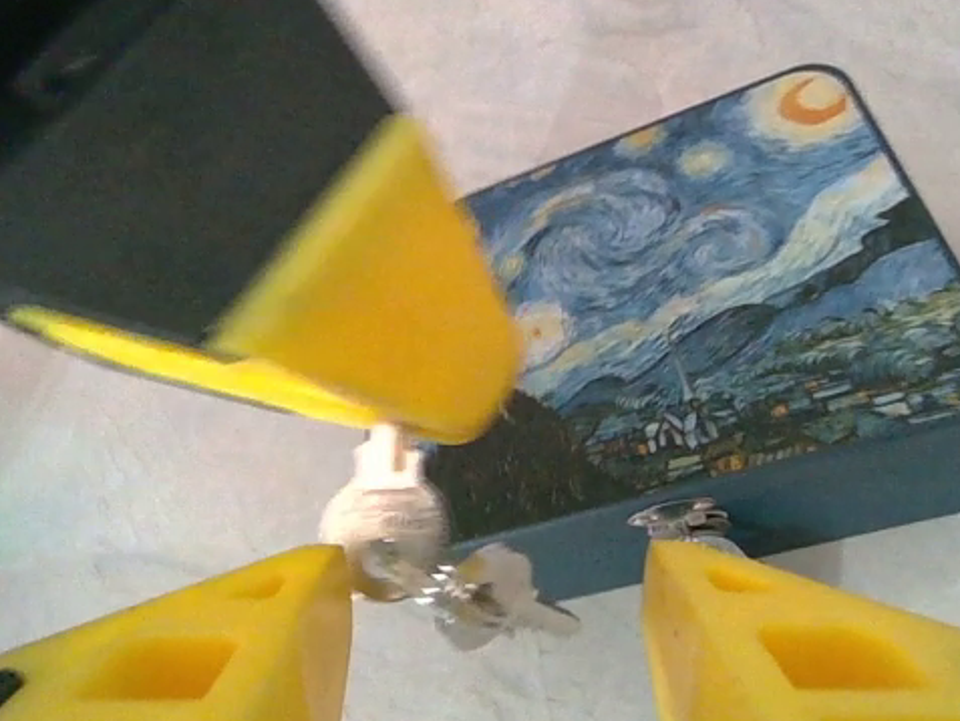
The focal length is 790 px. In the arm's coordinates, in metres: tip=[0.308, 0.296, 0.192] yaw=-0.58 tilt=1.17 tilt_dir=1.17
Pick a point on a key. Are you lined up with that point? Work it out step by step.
Key: at (381, 510)
Going straight down, the gripper lands: below the picture
Gap right in the picture: about -0.014 m
Gap up in the picture: about 0.011 m
Picture right, in the arm's axes = (cos(yaw), sin(yaw)) = (cos(-0.58), sin(-0.58)) = (0.836, -0.548)
Picture up, in the arm's axes = (-sin(yaw), cos(yaw)) = (0.548, 0.836)
Move = gap right * picture right + gap up * picture up = -0.014 * (0.836, -0.548) + 0.011 * (0.548, 0.836) = (-0.006, 0.017) m
Target = tip + move = (0.308, 0.296) + (-0.006, 0.017) = (0.302, 0.313) m
Distance to move = sqrt((-0.006)^2 + 0.017^2) = 0.018 m
Lined up (within 0.02 m)? 0.018 < 0.02, so yes
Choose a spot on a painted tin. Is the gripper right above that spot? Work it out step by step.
Painted tin: at (733, 286)
Going straight down, the gripper lands: below the picture
Gap right in the picture: about 0.032 m
Gap up in the picture: about 0.107 m
Picture right, in the arm's axes = (cos(yaw), sin(yaw)) = (cos(-0.58), sin(-0.58)) = (0.836, -0.548)
Picture up, in the arm's axes = (-sin(yaw), cos(yaw)) = (0.548, 0.836)
Move = gap right * picture right + gap up * picture up = 0.032 * (0.836, -0.548) + 0.107 * (0.548, 0.836) = (0.085, 0.072) m
Target = tip + move = (0.308, 0.296) + (0.085, 0.072) = (0.393, 0.368) m
Distance to move = sqrt(0.085^2 + 0.072^2) = 0.111 m
Lined up (within 0.02 m)? 0.111 >= 0.02, so no
